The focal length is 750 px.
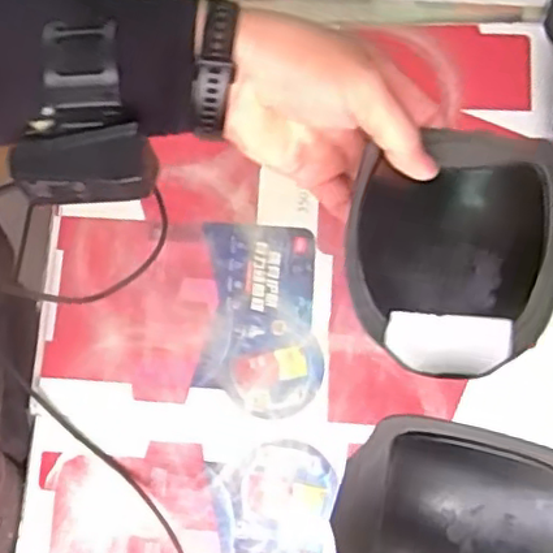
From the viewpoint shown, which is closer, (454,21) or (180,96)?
(180,96)

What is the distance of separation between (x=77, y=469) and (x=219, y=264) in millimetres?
223

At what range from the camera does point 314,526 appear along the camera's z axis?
0.634 m

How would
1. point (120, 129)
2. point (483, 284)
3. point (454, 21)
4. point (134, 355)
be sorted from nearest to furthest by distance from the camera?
point (120, 129) → point (483, 284) → point (134, 355) → point (454, 21)

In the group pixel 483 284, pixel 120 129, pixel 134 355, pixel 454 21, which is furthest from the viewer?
pixel 454 21

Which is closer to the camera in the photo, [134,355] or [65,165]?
[65,165]

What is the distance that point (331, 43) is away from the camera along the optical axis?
366mm

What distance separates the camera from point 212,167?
0.709m

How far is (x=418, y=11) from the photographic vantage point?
0.770m

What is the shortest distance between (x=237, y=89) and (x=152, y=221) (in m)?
0.349

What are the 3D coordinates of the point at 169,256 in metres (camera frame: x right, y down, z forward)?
(-0.101, -0.018, 0.691)

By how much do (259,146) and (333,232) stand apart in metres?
0.302

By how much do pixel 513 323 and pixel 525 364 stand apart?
314 millimetres

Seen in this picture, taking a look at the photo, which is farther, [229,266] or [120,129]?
[229,266]

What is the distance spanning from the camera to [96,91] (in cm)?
36.1

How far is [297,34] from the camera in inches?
14.41

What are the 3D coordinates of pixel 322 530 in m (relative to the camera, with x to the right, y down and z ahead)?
(0.038, 0.216, 0.632)

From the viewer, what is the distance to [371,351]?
67.6 cm

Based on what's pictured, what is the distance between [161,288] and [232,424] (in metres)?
0.141

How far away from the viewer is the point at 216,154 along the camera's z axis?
2.327ft

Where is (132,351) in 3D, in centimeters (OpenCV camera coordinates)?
(-13.2, 6.9, 66.8)

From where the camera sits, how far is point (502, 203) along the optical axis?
16.22 inches

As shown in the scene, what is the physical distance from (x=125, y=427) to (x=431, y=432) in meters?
0.365
